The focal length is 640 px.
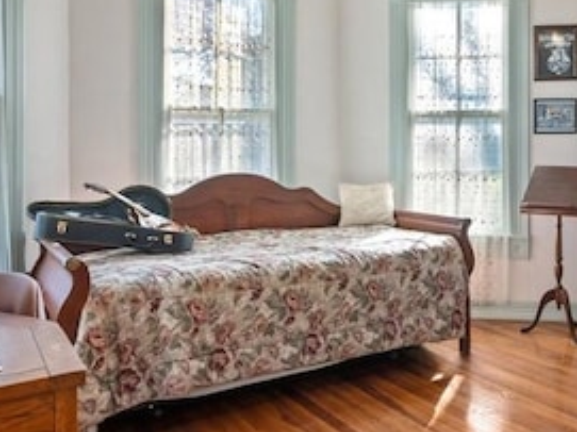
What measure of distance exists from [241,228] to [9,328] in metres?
2.57

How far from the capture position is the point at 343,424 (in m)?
2.92

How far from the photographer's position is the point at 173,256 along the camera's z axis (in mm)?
3366

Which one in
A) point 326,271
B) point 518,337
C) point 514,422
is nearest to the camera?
point 514,422

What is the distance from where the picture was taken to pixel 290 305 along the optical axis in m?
3.19

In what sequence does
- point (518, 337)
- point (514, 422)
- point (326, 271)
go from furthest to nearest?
point (518, 337) → point (326, 271) → point (514, 422)

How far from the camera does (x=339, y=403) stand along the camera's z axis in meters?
3.17

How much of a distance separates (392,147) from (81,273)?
2483mm

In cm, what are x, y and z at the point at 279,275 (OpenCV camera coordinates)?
(-2, 28, 316)

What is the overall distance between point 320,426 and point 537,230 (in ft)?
7.08

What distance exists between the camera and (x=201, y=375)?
303 cm

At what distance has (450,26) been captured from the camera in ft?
14.2

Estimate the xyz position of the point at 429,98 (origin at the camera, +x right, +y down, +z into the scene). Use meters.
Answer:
(1.00, -0.84, 4.43)

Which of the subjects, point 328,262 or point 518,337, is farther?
point 518,337

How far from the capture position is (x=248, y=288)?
10.1 feet

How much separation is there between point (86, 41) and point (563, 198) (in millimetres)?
2949

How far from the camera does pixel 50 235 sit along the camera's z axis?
3.22 m

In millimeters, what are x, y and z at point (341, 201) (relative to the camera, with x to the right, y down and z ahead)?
(377, -105, 4361)

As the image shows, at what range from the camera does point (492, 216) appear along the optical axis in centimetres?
434

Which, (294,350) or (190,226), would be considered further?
(190,226)

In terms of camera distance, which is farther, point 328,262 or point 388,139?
point 388,139

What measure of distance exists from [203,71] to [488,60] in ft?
6.29

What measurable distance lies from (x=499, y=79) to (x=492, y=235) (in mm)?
1103
